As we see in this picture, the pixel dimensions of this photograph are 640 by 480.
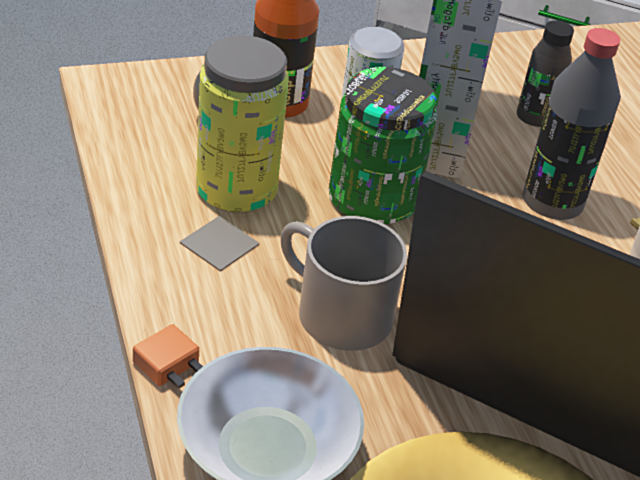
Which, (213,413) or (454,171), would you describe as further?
(454,171)

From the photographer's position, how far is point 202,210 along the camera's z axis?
3.583 ft

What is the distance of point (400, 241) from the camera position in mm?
969

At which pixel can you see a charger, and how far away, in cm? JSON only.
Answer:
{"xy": [167, 356], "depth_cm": 92.6}

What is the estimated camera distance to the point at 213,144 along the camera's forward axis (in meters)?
1.044

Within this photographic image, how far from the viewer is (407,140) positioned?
1.032 meters

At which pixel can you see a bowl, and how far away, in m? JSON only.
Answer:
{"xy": [270, 417], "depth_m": 0.911}

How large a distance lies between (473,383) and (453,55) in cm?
32.0

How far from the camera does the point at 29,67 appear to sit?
8.859 feet

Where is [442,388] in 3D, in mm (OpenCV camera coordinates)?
(101, 123, 957)

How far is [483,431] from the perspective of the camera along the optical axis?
928 millimetres

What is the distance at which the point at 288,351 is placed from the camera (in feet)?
3.008

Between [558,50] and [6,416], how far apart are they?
46.77 inches

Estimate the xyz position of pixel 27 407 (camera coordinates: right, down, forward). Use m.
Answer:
(-0.497, 0.285, 1.965)

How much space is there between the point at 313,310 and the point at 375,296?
0.059m

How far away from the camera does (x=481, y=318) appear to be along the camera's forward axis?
0.878m

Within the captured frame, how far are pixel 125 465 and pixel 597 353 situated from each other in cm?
121.5

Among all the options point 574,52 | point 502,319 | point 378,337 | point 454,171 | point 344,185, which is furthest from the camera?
point 574,52

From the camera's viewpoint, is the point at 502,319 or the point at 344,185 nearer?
the point at 502,319
